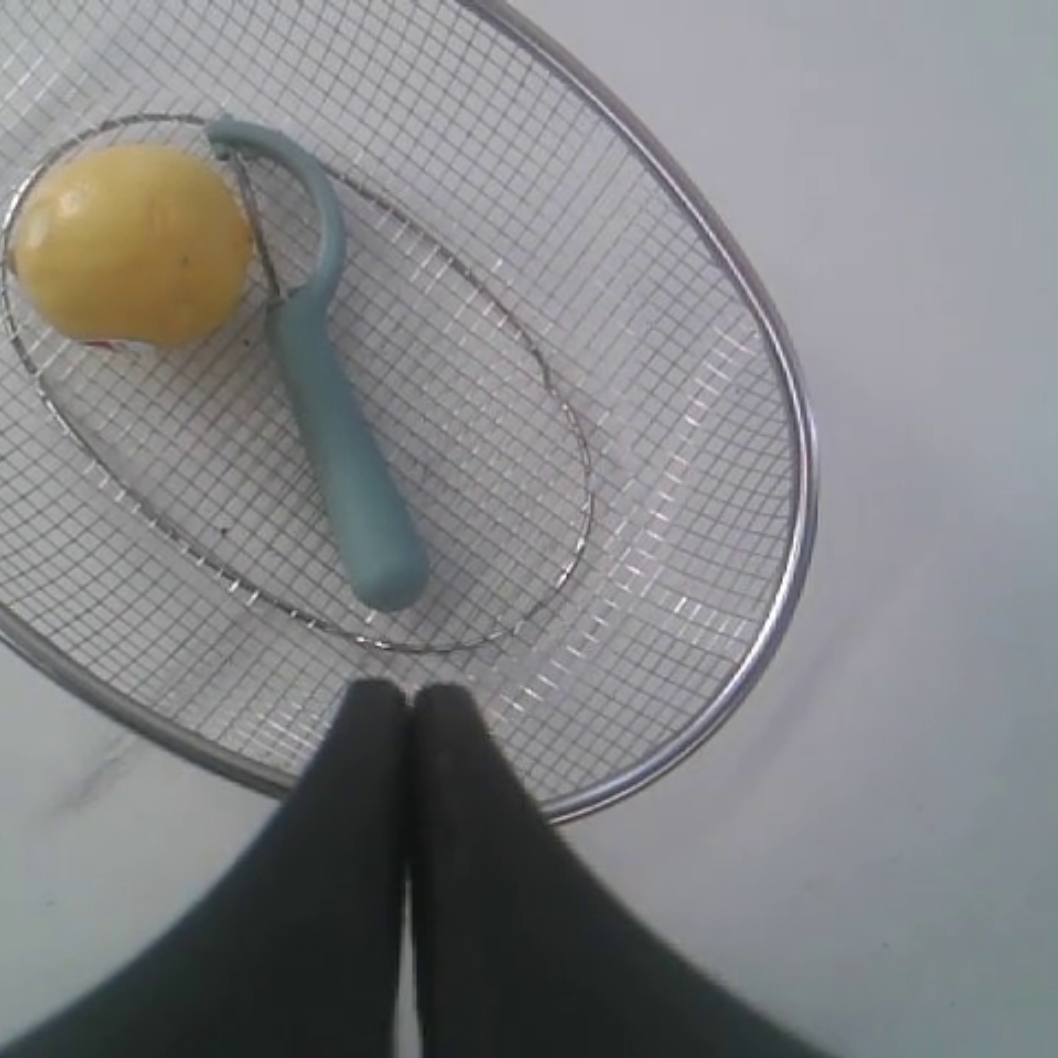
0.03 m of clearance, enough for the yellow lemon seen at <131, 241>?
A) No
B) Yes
A) No
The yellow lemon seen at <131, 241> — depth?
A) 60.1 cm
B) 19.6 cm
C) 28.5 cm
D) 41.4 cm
C) 28.5 cm
